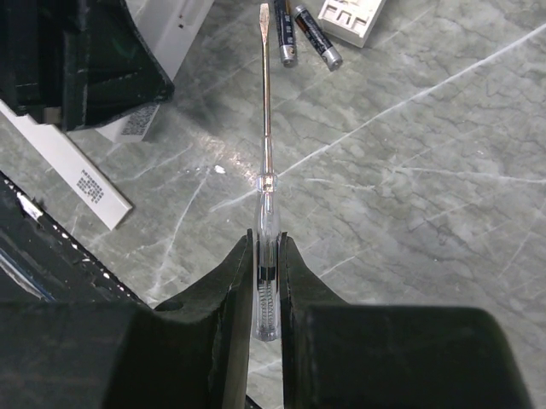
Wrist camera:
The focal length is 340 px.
I'd like to know the distance between the spot at pixel <135, 240> and the spot at pixel <374, 75>. Measure in inches. Number only.
Answer: 8.6
How much more remote from the camera is the spot at pixel <126, 232> than the spot at pixel <290, 66> in inches? Number only.
Answer: 2.0
Which is the closer of the two, the spot at pixel <374, 75> or the spot at pixel <135, 240>?
Answer: spot at pixel <374, 75>
Along the viewing direction, how far away is the spot at pixel <438, 234> in inches? Number only.
Answer: 8.6
